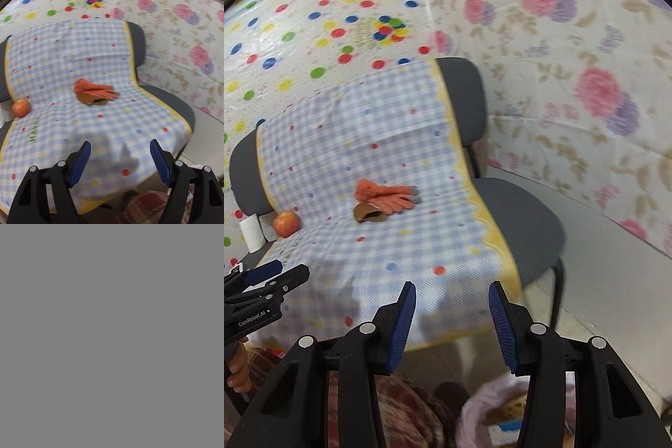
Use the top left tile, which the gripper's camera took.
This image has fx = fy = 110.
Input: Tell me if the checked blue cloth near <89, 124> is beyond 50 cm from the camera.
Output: No
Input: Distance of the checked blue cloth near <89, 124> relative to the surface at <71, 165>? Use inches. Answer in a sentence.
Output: The distance separating the surface at <71, 165> and the checked blue cloth near <89, 124> is roughly 7.3 in.
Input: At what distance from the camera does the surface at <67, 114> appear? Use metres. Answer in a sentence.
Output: The distance from the camera to the surface at <67, 114> is 0.302 m.
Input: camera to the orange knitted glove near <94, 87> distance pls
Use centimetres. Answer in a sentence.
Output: The orange knitted glove near <94, 87> is at a depth of 41.0 cm.
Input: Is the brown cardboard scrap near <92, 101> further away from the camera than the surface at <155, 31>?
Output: No
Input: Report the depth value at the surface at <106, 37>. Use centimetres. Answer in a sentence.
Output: The z-distance from the camera to the surface at <106, 37> is 38.5 cm.
